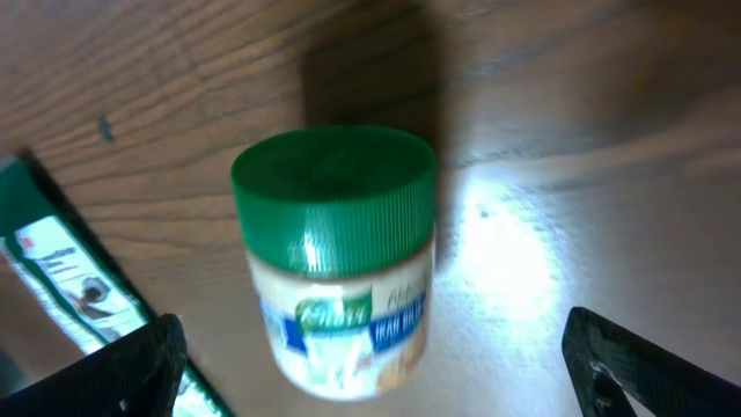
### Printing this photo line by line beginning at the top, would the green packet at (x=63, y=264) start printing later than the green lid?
yes

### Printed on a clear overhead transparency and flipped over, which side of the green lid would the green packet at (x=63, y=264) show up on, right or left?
right

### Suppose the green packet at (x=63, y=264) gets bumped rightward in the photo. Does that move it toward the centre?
yes

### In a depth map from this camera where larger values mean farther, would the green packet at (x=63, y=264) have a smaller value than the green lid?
no

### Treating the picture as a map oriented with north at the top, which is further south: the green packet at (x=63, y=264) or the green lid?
the green packet

